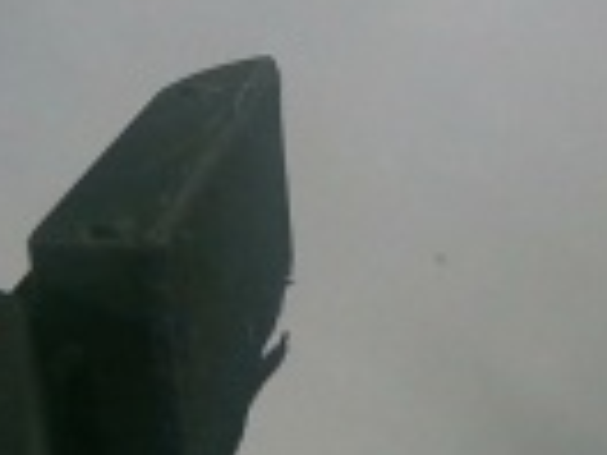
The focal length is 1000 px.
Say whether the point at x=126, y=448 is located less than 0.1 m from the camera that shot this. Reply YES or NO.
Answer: YES
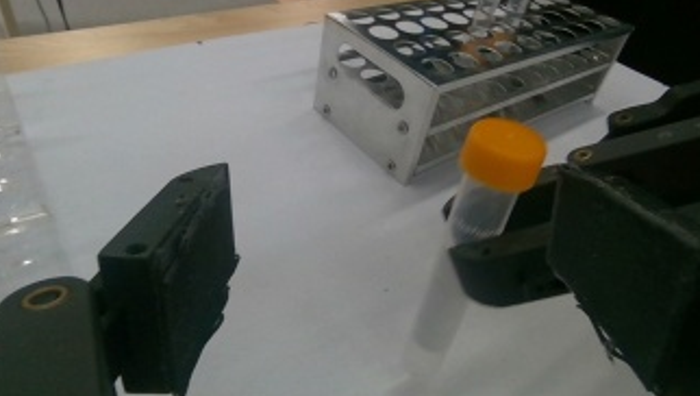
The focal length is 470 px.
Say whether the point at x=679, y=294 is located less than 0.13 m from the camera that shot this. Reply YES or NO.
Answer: YES
